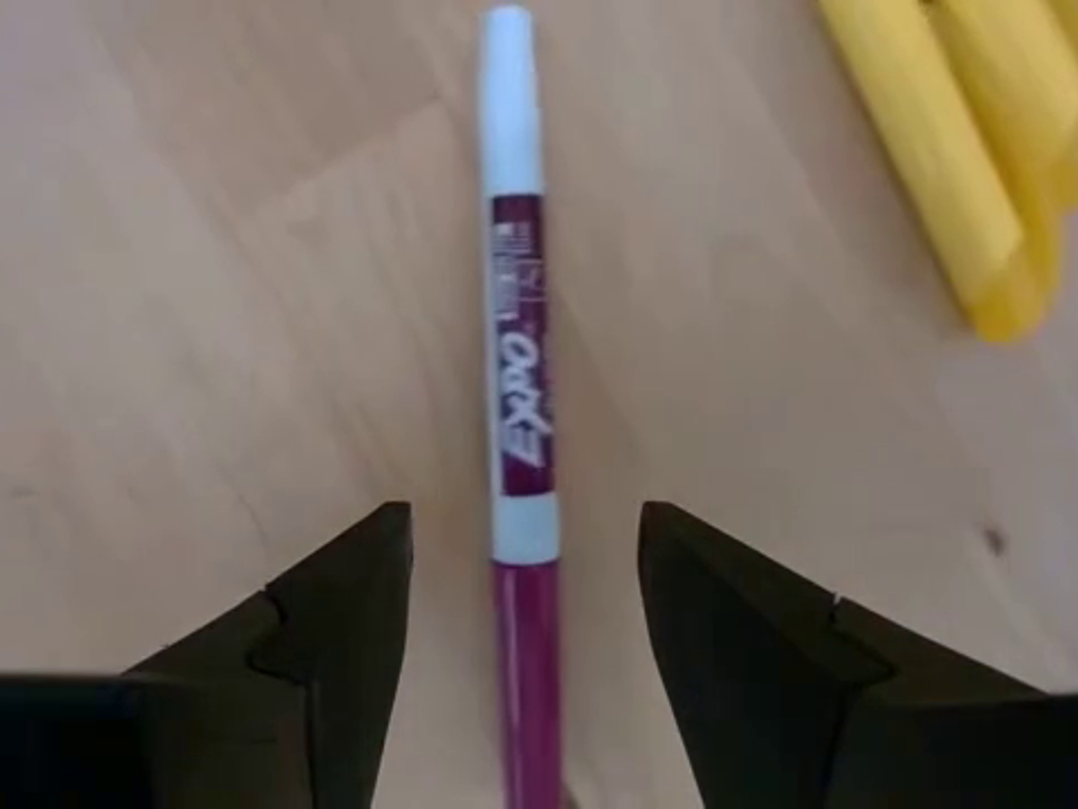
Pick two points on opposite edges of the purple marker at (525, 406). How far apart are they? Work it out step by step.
Real size ≈ 1.0 cm
Endpoints: (489, 407), (551, 406)
Size in the image = sqrt((551 - 489)^2 + (407 - 406)^2) = 62 px
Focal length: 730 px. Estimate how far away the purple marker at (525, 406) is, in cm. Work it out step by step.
Depth = focal length * real size / size in the image = 730 * 1.0 / 62 = 11.8 cm
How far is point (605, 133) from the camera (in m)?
0.12
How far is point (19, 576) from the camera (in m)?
0.14
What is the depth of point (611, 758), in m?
0.13
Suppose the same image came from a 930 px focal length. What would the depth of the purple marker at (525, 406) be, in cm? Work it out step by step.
Depth = focal length * real size / size in the image = 930 * 1.0 / 62 = 15.0 cm
